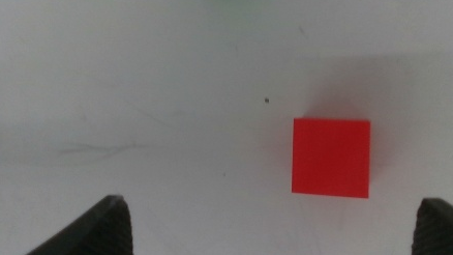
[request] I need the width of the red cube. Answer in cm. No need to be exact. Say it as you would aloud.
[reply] Five centimetres.
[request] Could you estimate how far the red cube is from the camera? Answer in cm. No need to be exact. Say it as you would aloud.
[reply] Thirty centimetres.
